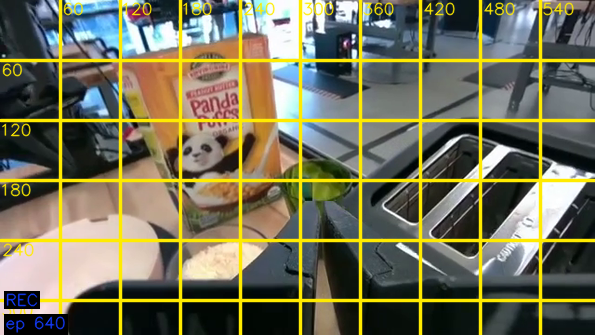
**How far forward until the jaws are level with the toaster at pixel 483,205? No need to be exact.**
~13 cm

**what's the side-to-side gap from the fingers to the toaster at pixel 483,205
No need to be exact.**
15 cm to the right

